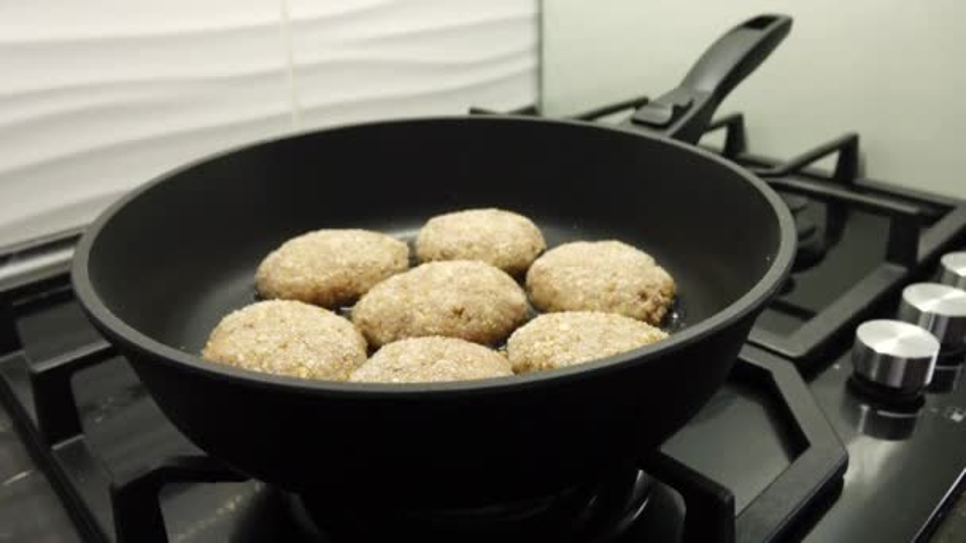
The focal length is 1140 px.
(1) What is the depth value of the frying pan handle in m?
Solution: approximately 0.590 m
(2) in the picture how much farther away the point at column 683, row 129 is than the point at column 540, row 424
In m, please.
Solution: approximately 0.216 m
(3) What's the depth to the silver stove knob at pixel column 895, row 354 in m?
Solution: approximately 0.478 m
